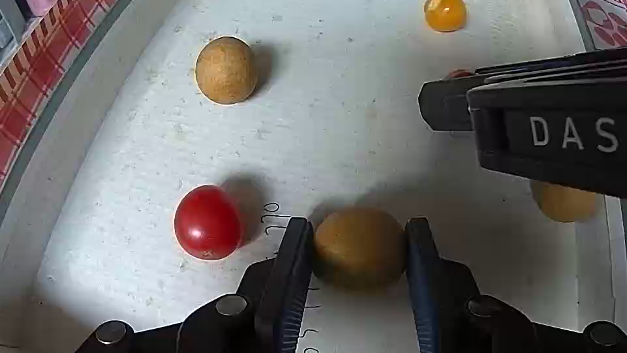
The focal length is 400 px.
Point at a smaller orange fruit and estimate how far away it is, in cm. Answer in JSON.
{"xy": [443, 8], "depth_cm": 18.4}
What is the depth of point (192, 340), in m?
0.07
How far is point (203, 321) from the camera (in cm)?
7.1
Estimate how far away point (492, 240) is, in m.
0.14
